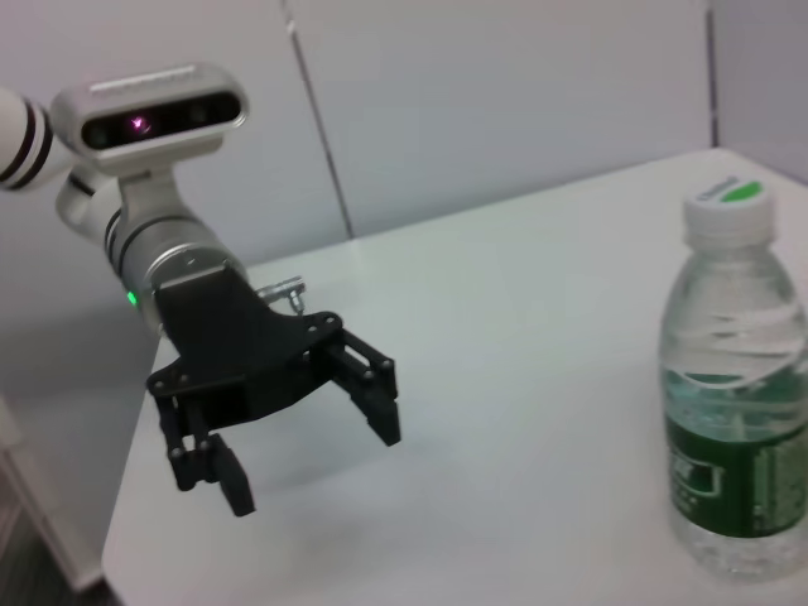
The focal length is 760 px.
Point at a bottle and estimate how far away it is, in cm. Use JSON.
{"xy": [739, 429], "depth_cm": 30.4}
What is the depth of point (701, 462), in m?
0.32
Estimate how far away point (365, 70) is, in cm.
75.1
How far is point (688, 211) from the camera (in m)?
0.29
